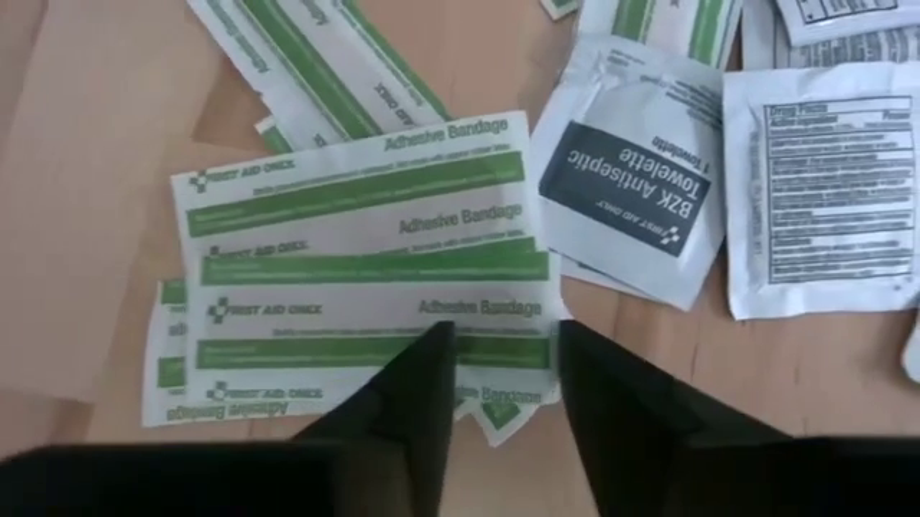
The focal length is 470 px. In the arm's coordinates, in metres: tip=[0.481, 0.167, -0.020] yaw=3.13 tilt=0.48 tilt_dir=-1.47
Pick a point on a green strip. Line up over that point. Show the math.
Green strip: at (311, 66)
Spot straight below the gripper: (512, 336)
Gap right in the image ≈ -0.040 m
Gap up in the image ≈ 0.053 m
Image right, in the arm's axes = (cos(yaw), sin(yaw)) = (cos(3.13), sin(3.13)) = (-1.000, 0.012)
Image up, in the arm's axes = (-sin(yaw), cos(yaw)) = (-0.012, -1.000)
Move = gap right × image right + gap up × image up = -0.040 × (-1.000, 0.012) + 0.053 × (-0.012, -1.000) = (0.039, -0.053) m
Goal = tip + move = (0.481, 0.167) + (0.039, -0.053) = (0.520, 0.114) m
Distance to move = √(0.039² + (-0.053)²) = 0.066 m
Lined up already (within 0.02 m)? 0.066 ≥ 0.02, so no
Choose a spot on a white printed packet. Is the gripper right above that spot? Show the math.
White printed packet: at (822, 122)
Spot straight below the gripper: (512, 336)
Gap right in the image ≈ 0.059 m
Gap up in the image ≈ 0.042 m
Image right, in the arm's axes = (cos(yaw), sin(yaw)) = (cos(3.13), sin(3.13)) = (-1.000, 0.012)
Image up, in the arm's axes = (-sin(yaw), cos(yaw)) = (-0.012, -1.000)
Move = gap right × image right + gap up × image up = 0.059 × (-1.000, 0.012) + 0.042 × (-0.012, -1.000) = (-0.060, -0.041) m
Goal = tip + move = (0.481, 0.167) + (-0.060, -0.041) = (0.421, 0.126) m
Distance to move = √((-0.060)² + (-0.041)²) = 0.073 m
Lined up (within 0.02 m)? 0.073 ≥ 0.02, so no
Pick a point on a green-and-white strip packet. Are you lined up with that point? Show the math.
Green-and-white strip packet: at (342, 92)
Spot straight below the gripper: (512, 336)
Gap right in the image ≈ -0.033 m
Gap up in the image ≈ 0.047 m
Image right, in the arm's axes = (cos(yaw), sin(yaw)) = (cos(3.13), sin(3.13)) = (-1.000, 0.012)
Image up, in the arm's axes = (-sin(yaw), cos(yaw)) = (-0.012, -1.000)
Move = gap right × image right + gap up × image up = -0.033 × (-1.000, 0.012) + 0.047 × (-0.012, -1.000) = (0.032, -0.047) m
Goal = tip + move = (0.481, 0.167) + (0.032, -0.047) = (0.513, 0.120) m
Distance to move = √(0.032² + (-0.047)²) = 0.057 m
Lined up (within 0.02 m)? 0.057 ≥ 0.02, so no
